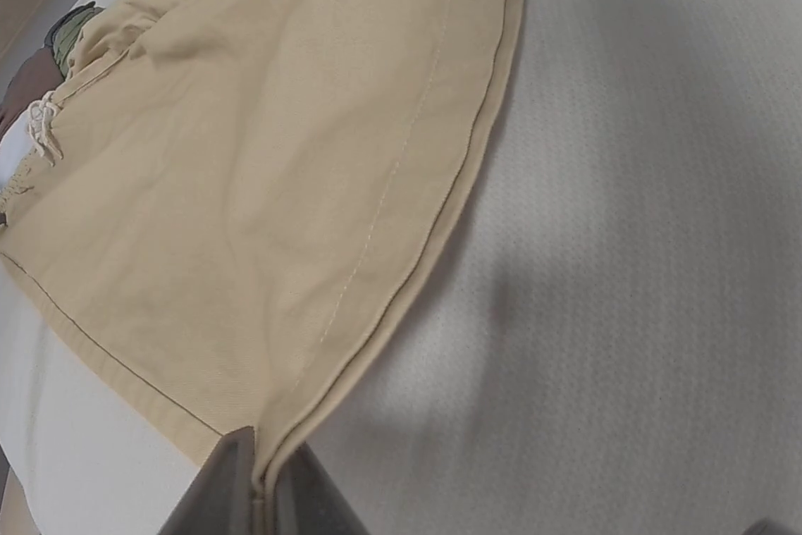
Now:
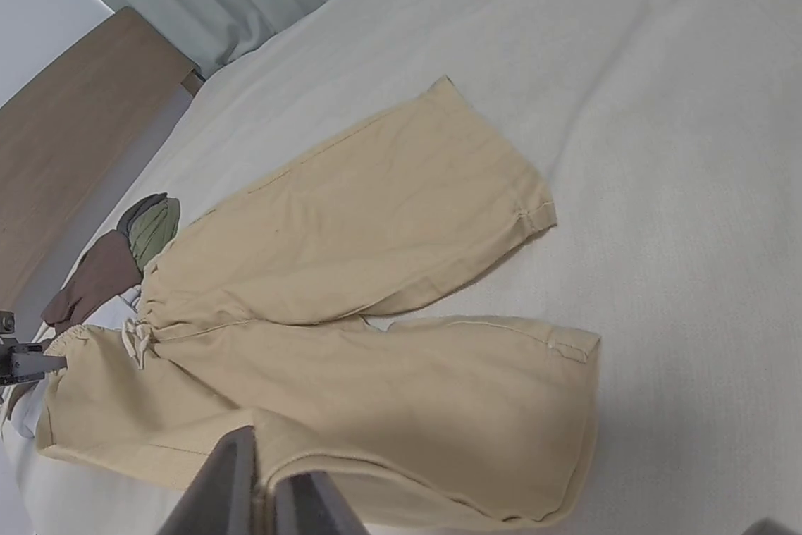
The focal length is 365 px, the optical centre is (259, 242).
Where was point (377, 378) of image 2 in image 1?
[274, 18]
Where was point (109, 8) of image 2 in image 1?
out of view
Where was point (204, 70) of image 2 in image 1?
out of view
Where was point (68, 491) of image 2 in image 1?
out of view
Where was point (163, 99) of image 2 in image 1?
out of view
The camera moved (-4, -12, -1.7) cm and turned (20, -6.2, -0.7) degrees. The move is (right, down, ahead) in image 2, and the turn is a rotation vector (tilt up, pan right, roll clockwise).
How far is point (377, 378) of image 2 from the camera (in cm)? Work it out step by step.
Match in image 1: (274, 18)
Lens distortion: too large to triangulate
Depth by eye ~ 19.1 cm
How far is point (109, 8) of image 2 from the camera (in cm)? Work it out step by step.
Match in image 1: out of view, so can't triangulate
Depth by eye ~ 127.1 cm
